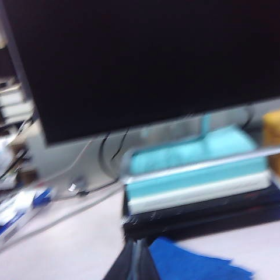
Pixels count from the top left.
fingertip-to-rag at (195, 263) displacement = Right by 6 centimeters, then down by 29 centimeters, then forward by 18 centimeters.
